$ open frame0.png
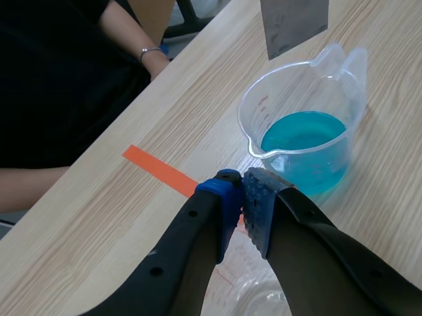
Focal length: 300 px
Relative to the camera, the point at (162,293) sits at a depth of 6.1 cm.
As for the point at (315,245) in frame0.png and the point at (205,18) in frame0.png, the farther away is the point at (205,18) in frame0.png.
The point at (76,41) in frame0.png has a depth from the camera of 57.8 cm.
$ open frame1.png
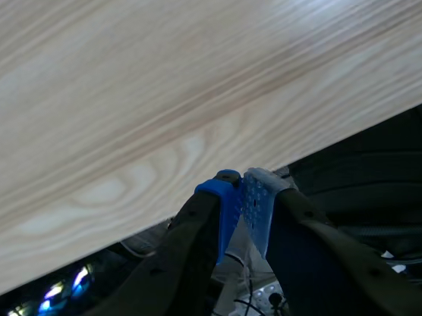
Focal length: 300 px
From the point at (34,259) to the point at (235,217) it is 14.3 cm.
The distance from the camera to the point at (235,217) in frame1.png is 12.5 cm.
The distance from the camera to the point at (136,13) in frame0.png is 113.3 cm.
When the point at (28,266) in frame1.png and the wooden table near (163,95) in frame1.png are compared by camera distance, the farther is the point at (28,266) in frame1.png.
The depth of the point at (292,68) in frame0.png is 25.5 cm.
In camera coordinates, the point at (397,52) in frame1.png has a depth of 13.7 cm.
